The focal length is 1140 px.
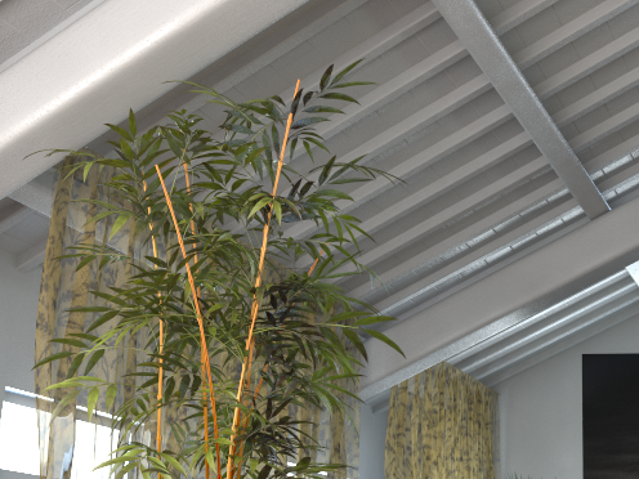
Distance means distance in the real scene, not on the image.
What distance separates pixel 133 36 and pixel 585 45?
3.09 meters

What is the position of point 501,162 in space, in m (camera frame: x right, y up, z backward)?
(1.11, 0.47, -7.13)

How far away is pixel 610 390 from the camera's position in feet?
29.3

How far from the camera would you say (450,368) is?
14.1m

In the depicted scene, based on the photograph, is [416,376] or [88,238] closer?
[88,238]

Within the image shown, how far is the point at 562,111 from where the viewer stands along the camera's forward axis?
6.81 m

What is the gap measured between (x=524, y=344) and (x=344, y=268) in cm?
341

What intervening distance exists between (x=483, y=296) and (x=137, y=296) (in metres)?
4.60

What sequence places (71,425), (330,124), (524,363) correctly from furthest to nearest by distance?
1. (71,425)
2. (524,363)
3. (330,124)

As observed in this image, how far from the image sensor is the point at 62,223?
13.2m

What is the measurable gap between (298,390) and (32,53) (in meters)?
1.60

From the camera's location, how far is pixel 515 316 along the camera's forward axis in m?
7.87

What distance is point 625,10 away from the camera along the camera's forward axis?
6.11m

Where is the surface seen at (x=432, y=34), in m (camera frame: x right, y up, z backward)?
(0.55, 1.00, -5.63)

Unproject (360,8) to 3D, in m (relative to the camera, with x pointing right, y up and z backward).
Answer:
(0.18, 1.05, -5.23)

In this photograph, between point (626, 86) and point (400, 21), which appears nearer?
point (400, 21)

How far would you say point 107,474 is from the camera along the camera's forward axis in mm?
7991

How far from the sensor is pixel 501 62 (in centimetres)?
558

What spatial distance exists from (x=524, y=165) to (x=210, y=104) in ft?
8.43

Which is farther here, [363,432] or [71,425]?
[71,425]

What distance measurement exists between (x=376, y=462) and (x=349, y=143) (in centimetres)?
493

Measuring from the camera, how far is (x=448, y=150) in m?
6.59

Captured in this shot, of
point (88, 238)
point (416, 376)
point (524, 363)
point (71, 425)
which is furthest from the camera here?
point (416, 376)
